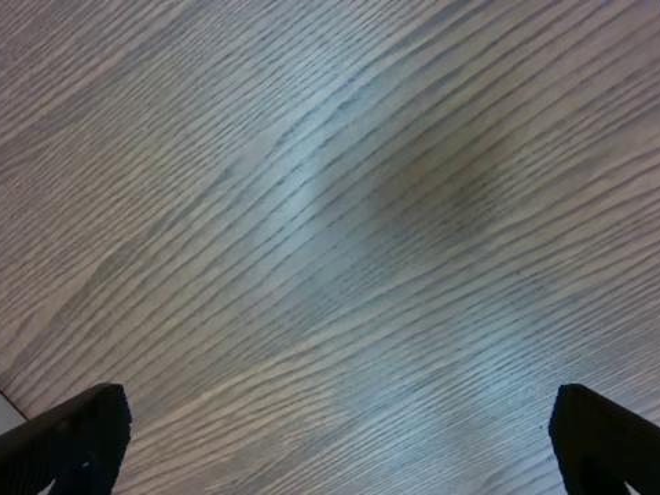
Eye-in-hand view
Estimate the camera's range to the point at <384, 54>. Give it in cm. 25.6
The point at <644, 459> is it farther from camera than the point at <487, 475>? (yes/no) no
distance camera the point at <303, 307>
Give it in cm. 30.2
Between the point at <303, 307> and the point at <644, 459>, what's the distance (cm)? 24.5
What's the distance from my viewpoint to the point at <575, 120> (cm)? 25.4
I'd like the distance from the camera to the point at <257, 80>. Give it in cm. 26.7
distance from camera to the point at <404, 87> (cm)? 25.9
